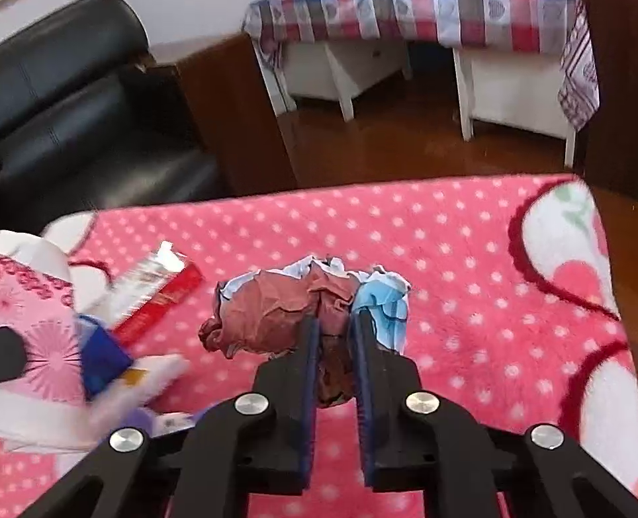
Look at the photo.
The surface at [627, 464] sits 0.11 m from the camera.
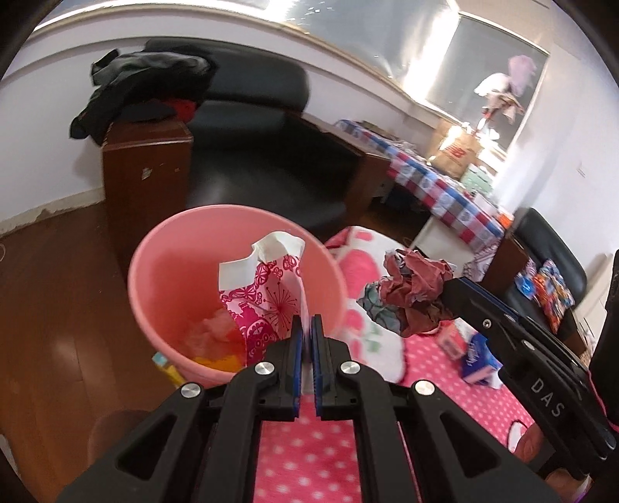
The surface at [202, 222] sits 0.28 m from the camera.
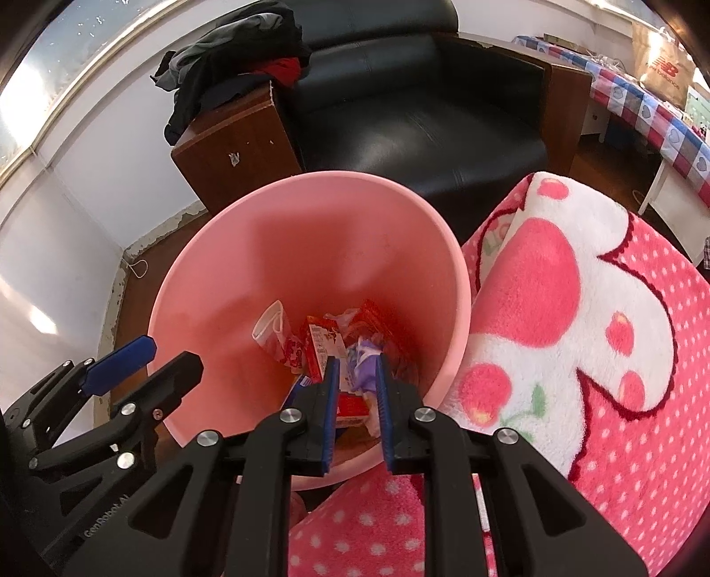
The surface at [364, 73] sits 0.63 m from the camera.
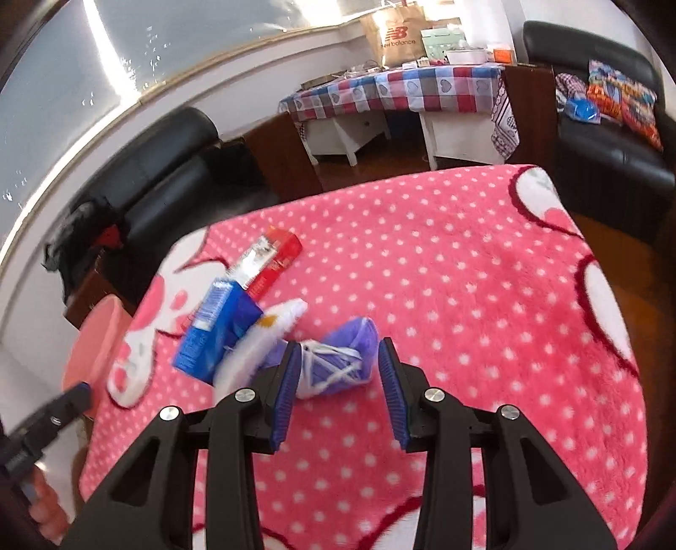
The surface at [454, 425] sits 0.06 m from the camera.
